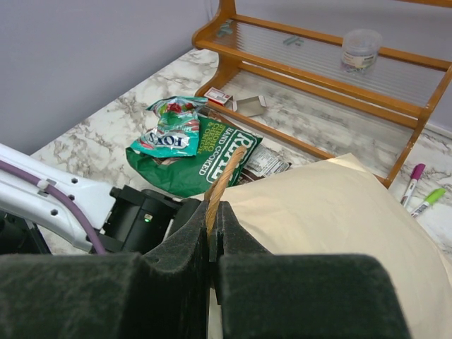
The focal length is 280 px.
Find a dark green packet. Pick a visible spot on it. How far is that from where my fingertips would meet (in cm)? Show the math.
Where the fingertips would meet: at (214, 204), depth ~ 14.9 cm
Dark green packet: at (186, 176), depth ~ 49.7 cm
Forward = object depth - fingertip depth = 49.7 - 14.9 = 34.8 cm
Right of the fingertips ~ -6.7 cm
Down from the fingertips ~ -0.7 cm
Distance = sqrt(forward**2 + right**2 + down**2) = sqrt(34.8**2 + (-6.7)**2 + (-0.7)**2) = 35.4 cm
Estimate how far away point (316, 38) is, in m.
0.56
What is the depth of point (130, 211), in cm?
27.2
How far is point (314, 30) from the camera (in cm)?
62.1
